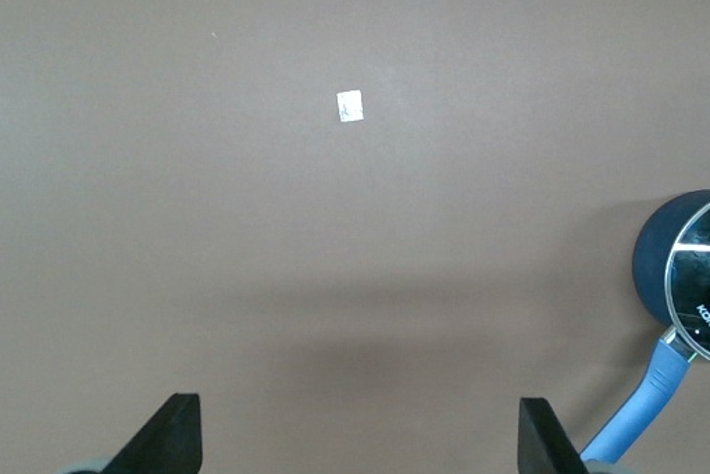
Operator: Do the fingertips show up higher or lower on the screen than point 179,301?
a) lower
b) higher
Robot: a)
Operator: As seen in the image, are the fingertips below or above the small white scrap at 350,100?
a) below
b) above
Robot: a)
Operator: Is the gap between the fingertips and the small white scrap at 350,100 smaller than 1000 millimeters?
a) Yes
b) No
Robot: a)
